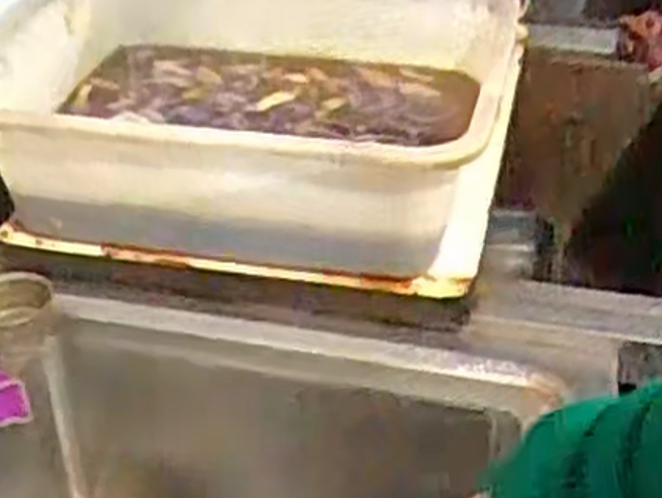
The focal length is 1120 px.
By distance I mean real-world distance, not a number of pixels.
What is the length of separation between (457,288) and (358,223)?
0.114 meters

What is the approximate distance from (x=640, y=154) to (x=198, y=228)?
0.617m

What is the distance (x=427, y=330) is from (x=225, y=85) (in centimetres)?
33.3

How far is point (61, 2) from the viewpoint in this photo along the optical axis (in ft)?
3.356

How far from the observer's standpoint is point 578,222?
1.339m

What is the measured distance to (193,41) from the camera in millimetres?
1111

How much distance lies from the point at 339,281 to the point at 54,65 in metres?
0.399

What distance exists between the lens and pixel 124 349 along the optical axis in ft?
3.065

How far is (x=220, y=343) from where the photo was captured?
935 millimetres

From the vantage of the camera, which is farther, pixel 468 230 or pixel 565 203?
pixel 565 203

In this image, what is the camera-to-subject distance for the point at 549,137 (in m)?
1.301

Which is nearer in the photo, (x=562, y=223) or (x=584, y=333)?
(x=584, y=333)

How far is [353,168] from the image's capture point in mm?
814

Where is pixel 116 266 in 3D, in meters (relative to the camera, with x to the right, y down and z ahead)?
(-0.185, 0.015, 0.957)

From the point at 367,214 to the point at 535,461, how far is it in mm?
447

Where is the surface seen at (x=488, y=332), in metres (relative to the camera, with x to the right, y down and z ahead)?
(0.127, 0.068, 0.915)

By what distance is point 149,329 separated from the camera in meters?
0.945

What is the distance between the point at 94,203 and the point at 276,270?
166mm

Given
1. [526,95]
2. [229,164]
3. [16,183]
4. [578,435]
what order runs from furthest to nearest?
[526,95], [16,183], [229,164], [578,435]

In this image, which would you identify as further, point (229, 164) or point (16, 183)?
point (16, 183)

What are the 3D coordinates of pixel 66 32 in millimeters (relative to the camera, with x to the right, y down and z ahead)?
(-254, -208, 1066)

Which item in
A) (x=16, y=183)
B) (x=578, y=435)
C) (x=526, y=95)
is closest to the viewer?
(x=578, y=435)

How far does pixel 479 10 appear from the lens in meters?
1.037
